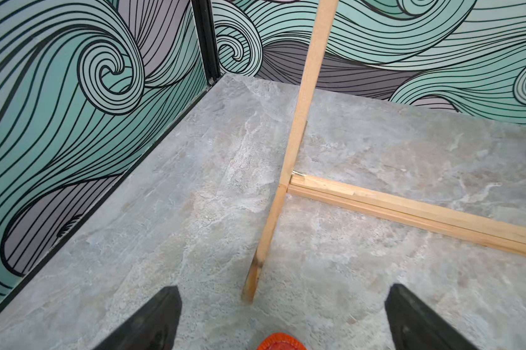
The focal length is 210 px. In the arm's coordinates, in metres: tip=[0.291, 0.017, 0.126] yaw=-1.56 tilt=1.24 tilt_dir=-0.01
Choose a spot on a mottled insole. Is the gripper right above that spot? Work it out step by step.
Mottled insole: pixel (280, 346)
Spot straight below the gripper: (276, 340)
Gap right in the picture: about 0.004 m
Gap up in the picture: about -0.004 m
Picture right, in the arm's axes = (cos(yaw), sin(yaw)) = (cos(-1.56), sin(-1.56)) = (0.011, -1.000)
Picture up, in the arm's axes = (-sin(yaw), cos(yaw)) = (1.000, 0.011)
Move = gap right * picture right + gap up * picture up = 0.004 * (0.011, -1.000) + (-0.004) * (1.000, 0.011) = (-0.004, -0.004) m
Goal = tip + move = (0.291, 0.017) + (-0.004, -0.004) = (0.287, 0.013) m
Distance to move = sqrt((-0.004)^2 + (-0.004)^2) = 0.006 m
Lined up (within 0.02 m)? 0.006 < 0.02, so yes
